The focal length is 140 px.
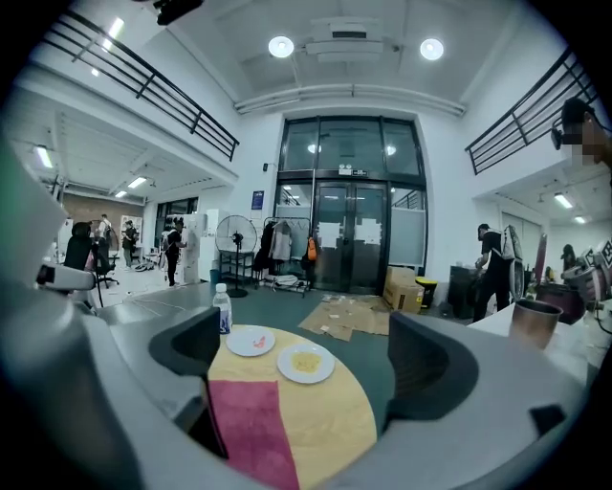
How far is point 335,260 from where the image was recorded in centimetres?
306.8

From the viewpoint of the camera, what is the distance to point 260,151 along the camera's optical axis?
323.4 centimetres

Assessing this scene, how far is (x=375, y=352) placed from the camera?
3.784ft

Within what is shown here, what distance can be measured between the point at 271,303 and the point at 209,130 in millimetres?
3920

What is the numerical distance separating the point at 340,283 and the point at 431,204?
264.8cm

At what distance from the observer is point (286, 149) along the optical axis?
3393 millimetres

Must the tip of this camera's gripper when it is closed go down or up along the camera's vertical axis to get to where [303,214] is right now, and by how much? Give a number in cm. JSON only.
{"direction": "up", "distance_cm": 66.2}

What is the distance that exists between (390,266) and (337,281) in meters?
1.17

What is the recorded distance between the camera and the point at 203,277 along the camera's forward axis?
2923 millimetres

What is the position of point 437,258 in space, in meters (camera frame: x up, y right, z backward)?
(-0.351, 2.713, -2.292)

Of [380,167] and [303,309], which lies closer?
[303,309]

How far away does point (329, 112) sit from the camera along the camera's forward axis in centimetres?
299.3

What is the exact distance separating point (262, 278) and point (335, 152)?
341.8 cm

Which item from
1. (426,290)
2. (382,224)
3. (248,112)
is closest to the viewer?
(426,290)

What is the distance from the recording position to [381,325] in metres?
1.64

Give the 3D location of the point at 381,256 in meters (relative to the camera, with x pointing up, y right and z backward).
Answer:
(-0.327, 1.646, -2.844)

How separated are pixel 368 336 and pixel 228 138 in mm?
4979

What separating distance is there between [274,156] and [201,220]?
7.790 feet

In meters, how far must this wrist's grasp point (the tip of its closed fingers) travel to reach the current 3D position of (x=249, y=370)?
0.34

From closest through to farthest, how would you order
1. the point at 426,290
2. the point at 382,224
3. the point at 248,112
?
the point at 426,290 < the point at 382,224 < the point at 248,112

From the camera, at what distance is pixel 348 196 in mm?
3014

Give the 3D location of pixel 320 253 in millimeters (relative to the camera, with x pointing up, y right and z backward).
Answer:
(-254, 374, -3144)

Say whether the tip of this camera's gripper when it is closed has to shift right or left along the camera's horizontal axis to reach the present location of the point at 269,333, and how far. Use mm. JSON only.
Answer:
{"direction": "left", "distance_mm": 111}

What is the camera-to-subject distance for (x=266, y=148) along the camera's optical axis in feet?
10.51

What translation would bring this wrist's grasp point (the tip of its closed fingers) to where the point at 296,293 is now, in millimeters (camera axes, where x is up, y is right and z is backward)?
(-1005, -135, -2737)

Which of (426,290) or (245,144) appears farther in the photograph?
(245,144)

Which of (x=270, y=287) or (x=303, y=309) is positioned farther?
(x=270, y=287)
